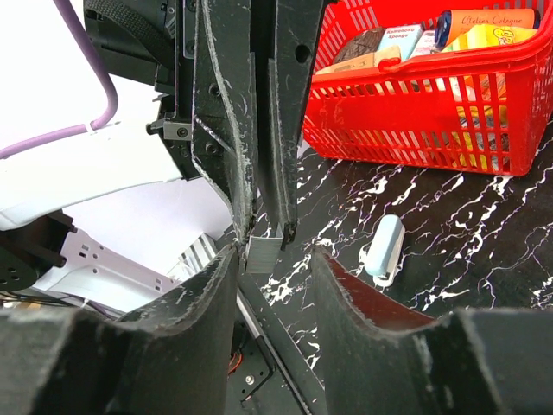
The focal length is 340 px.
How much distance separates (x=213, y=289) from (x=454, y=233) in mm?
480

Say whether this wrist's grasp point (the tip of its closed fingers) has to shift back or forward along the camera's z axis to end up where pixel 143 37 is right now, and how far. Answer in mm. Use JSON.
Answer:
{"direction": "forward", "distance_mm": 62}

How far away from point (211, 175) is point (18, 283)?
29.8 cm

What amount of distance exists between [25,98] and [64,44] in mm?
103

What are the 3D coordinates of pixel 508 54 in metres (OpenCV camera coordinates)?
(0.210, -0.144, 0.308)

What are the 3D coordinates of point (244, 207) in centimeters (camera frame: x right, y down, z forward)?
(-1.3, -0.2, 12.6)

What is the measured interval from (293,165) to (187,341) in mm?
87

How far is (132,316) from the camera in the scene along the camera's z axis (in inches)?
2.97

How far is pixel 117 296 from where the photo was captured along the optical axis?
1.366ft

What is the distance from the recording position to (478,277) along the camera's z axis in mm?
439

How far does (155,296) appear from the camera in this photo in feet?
1.463

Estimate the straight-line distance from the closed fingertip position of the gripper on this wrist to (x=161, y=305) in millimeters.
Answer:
71

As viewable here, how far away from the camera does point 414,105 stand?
1.446ft

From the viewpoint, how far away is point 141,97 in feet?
2.043

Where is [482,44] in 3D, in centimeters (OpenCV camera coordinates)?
(28.6, -23.5, 47.2)

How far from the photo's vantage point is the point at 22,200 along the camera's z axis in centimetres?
29.3

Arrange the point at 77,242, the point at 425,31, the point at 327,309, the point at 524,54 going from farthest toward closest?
the point at 425,31, the point at 77,242, the point at 524,54, the point at 327,309

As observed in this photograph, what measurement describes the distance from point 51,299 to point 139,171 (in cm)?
23.0

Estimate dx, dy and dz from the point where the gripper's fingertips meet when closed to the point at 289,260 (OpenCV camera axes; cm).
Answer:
(2.0, 7.4, 48.8)

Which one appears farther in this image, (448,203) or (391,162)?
(391,162)

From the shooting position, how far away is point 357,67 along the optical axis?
0.568 m

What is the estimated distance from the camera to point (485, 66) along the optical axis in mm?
329

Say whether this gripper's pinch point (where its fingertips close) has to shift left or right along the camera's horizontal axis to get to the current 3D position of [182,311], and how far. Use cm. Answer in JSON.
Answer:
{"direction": "left", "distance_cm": 2.1}

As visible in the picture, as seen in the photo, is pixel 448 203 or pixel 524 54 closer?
pixel 524 54

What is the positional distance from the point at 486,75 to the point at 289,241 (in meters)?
0.343

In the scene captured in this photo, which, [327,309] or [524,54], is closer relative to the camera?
[327,309]

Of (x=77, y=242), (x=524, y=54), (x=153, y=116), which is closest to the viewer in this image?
(x=153, y=116)
